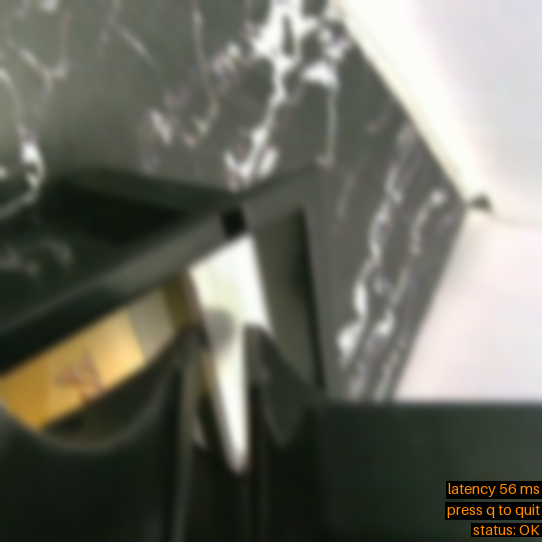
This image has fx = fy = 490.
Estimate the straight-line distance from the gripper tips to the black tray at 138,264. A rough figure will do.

I estimate 5 centimeters.

